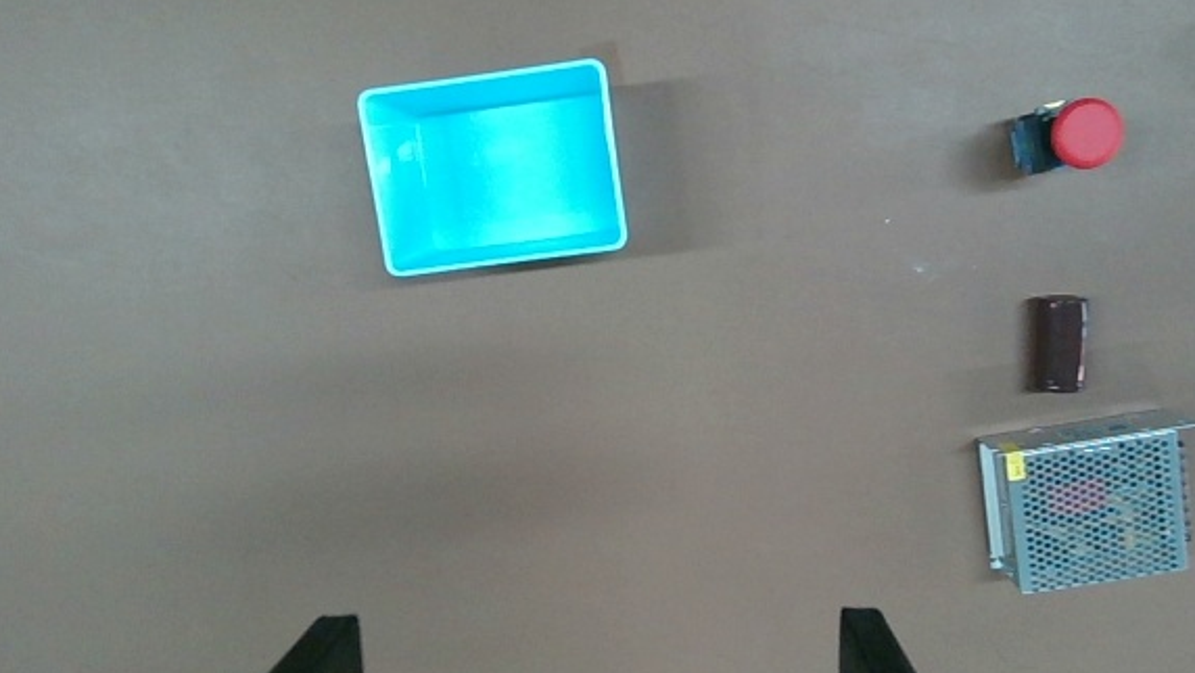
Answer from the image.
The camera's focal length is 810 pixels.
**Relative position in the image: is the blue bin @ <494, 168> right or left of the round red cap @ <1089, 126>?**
left

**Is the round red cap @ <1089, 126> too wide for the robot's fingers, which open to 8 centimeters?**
no

